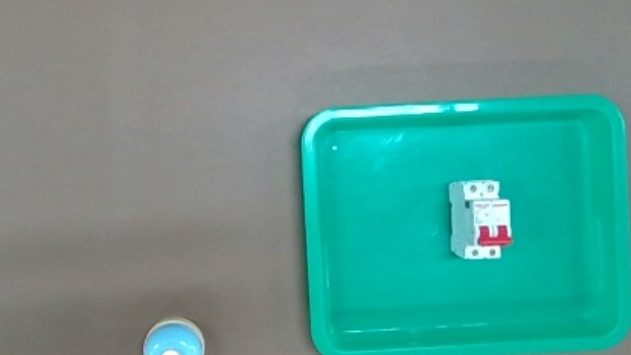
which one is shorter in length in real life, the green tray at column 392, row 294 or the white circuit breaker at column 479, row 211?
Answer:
white circuit breaker
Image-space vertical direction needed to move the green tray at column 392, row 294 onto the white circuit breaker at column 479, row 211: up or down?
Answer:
up
